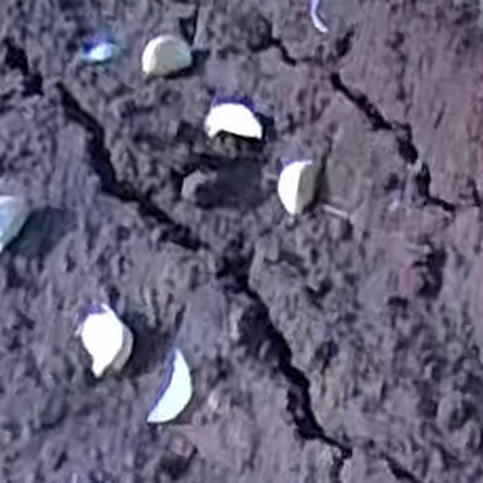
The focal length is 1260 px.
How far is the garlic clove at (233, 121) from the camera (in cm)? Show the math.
Edges: (204, 122), (263, 127)
True span ≈ 3.5 cm
Apparent span = √((263 - 204)² + (127 - 122)²) = 59 px
Distance = focal length × true span / apparent span = 1260 × 3.5 / 59 = 74.7 cm
